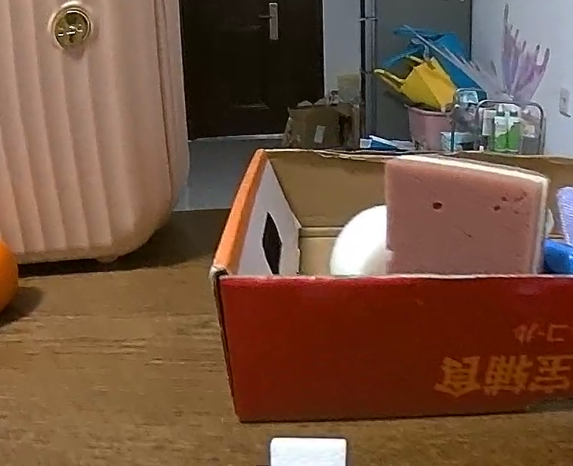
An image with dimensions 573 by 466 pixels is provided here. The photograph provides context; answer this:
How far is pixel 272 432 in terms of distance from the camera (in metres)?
0.230

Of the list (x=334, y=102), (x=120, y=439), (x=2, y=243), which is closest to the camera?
(x=120, y=439)

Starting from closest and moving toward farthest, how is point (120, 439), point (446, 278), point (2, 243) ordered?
point (446, 278)
point (120, 439)
point (2, 243)

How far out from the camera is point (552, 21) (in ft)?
5.526

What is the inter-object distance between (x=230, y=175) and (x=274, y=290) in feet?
11.263

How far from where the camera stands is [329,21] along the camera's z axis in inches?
171.38

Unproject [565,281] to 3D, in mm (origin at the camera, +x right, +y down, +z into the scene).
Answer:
(108, 15, 201)

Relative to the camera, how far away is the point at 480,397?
225 mm

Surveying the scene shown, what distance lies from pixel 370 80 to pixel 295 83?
5.822 ft

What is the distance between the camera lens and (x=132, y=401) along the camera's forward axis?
25.5cm

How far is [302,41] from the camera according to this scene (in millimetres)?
4431

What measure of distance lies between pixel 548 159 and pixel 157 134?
28.7cm

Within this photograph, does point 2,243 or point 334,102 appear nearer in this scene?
point 2,243

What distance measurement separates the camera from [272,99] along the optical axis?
4.624 meters

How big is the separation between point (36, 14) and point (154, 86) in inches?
3.91

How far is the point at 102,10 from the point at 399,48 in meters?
2.642

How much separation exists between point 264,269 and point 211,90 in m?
4.539

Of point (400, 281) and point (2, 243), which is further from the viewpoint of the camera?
point (2, 243)

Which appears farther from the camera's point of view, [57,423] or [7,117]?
[7,117]

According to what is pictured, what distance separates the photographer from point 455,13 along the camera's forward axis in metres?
2.699

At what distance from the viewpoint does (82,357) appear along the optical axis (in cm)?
29.4

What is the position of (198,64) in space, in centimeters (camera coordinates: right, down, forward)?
(-71.9, -140.6, 453.2)

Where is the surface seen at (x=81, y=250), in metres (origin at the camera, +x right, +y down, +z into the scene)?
(-0.148, 0.008, 0.392)
